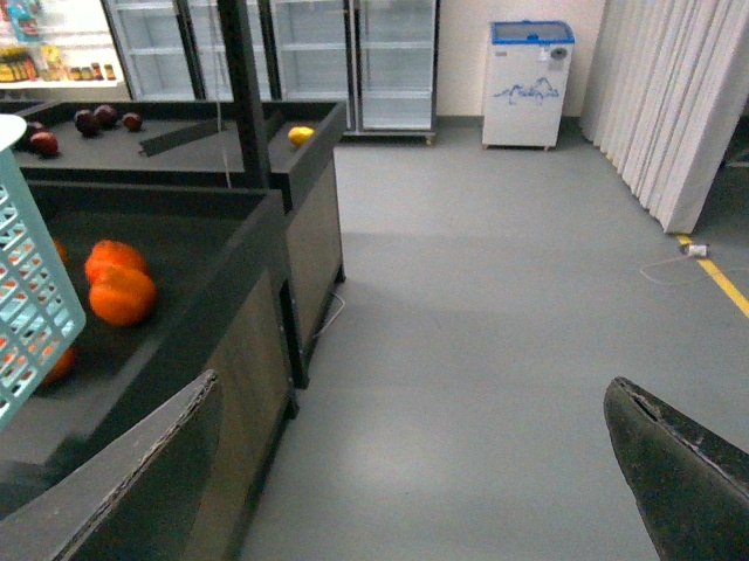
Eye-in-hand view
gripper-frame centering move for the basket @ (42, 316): 29 centimetres to the left, 15 centimetres down
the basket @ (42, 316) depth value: 39 centimetres
